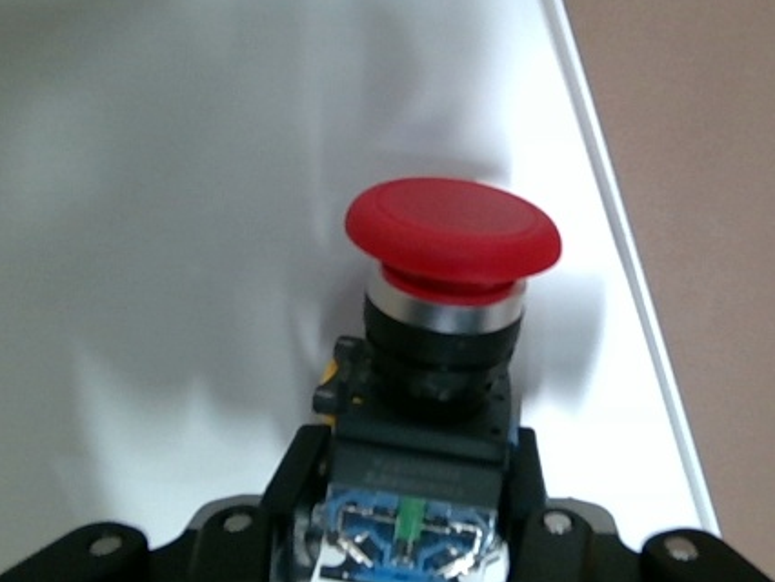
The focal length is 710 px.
I'm curious how wide the red cap seen at (455, 242) is. Report lengths in millimeters. No need to be exact.
Looks like 38 millimeters.
What's the z-distance of the red cap seen at (455, 242) from the camera? Report lengths in millimeters. No need to be exact.
Estimated at 124 millimeters.
